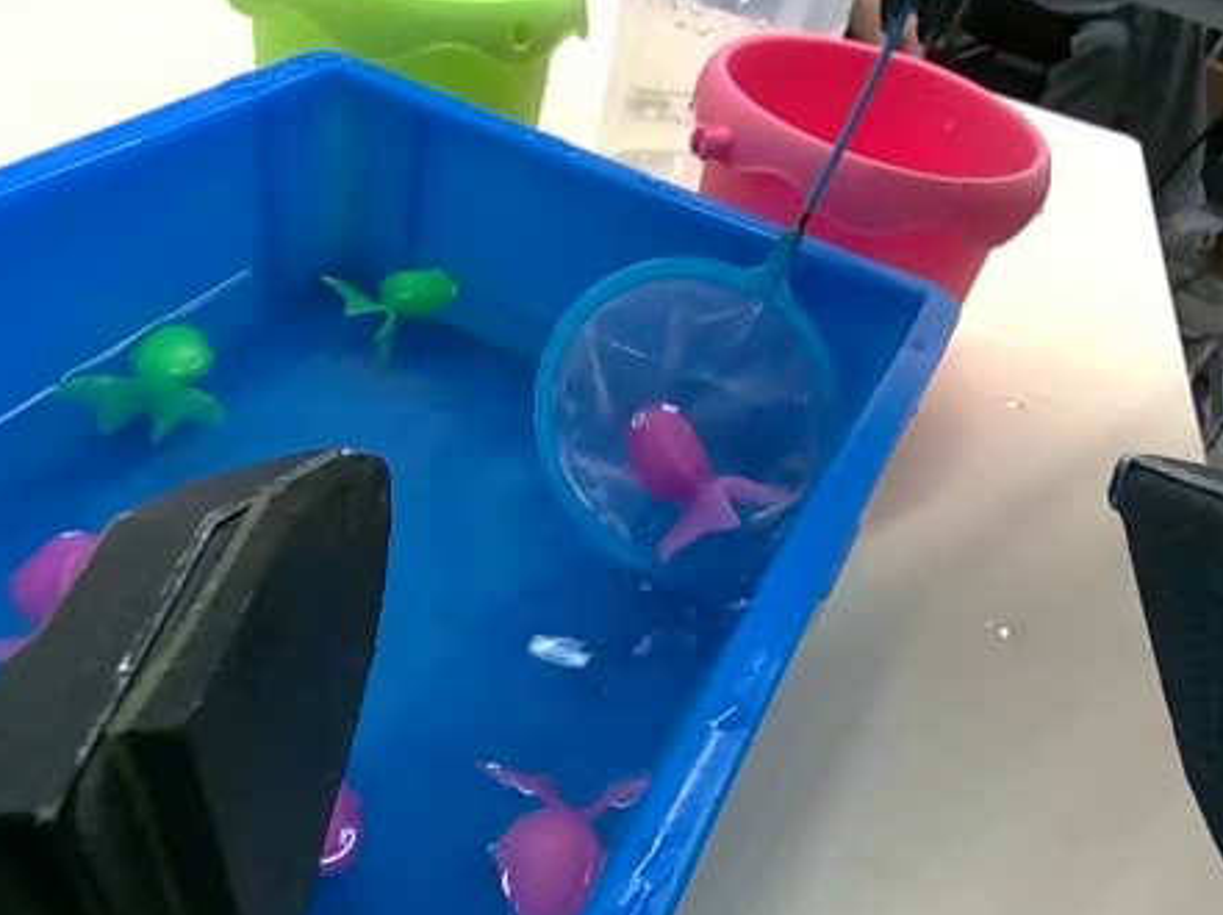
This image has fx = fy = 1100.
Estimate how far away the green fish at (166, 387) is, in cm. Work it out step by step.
Actual size ≈ 3.2 cm
Endpoints: (97, 426), (211, 362)
Apparent size = sqrt((211 - 97)^2 + (426 - 362)^2) = 131 px
Distance from the camera = focal length * actual size / apparent size = 1100 * 3.2 / 131 = 26.9 cm
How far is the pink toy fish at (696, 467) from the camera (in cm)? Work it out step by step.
Actual size ≈ 3.3 cm
Endpoints: (665, 402), (725, 527)
Apparent size = sqrt((725 - 665)^2 + (527 - 402)^2) = 139 px
Distance from the camera = focal length * actual size / apparent size = 1100 * 3.3 / 139 = 26.1 cm
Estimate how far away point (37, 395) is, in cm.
24.1
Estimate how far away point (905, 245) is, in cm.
31.2
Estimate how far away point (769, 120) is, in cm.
30.9
